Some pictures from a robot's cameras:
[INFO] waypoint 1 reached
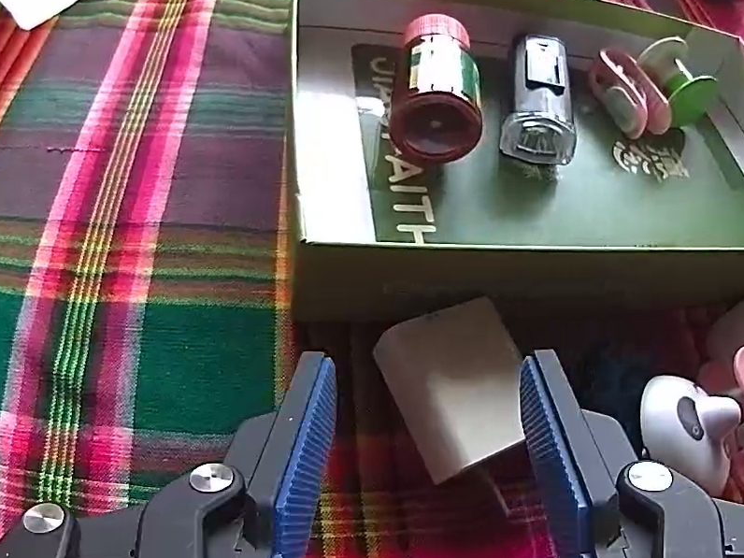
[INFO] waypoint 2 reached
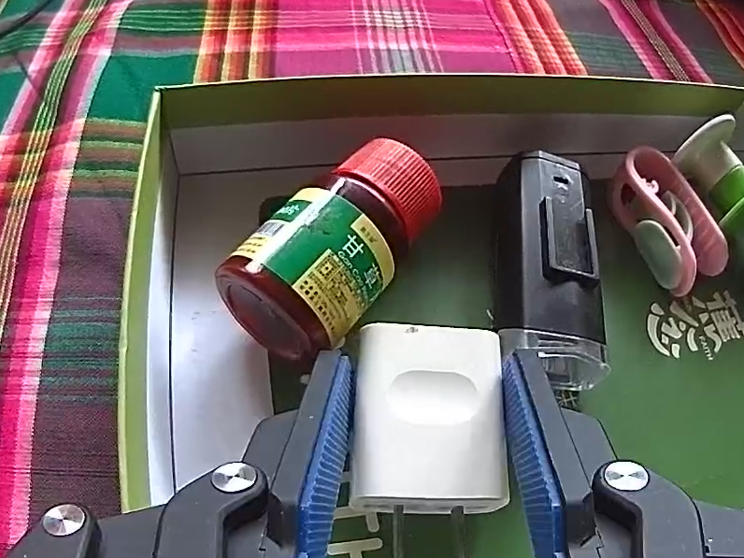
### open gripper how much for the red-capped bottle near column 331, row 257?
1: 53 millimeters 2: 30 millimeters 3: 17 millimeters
2

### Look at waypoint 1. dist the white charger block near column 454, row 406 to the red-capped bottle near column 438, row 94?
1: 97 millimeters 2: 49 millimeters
1

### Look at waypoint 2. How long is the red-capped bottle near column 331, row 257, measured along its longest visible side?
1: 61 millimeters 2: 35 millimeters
1

